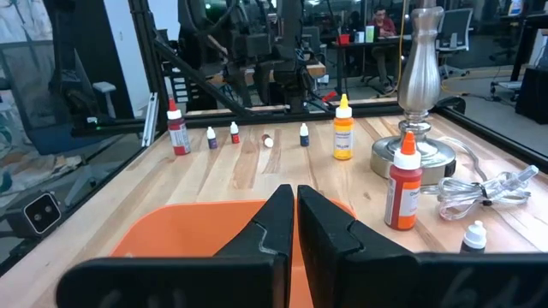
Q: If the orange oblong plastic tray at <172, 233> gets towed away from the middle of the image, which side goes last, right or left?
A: right
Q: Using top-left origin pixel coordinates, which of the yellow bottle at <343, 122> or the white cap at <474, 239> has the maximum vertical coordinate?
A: the white cap
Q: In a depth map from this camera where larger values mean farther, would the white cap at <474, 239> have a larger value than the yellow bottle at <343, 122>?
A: no
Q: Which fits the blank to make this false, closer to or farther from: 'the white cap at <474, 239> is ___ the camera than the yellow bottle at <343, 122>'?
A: farther from
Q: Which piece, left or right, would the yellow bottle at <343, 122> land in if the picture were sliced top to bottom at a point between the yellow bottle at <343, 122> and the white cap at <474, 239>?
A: left
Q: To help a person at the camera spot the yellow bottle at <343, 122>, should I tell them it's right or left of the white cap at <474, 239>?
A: left
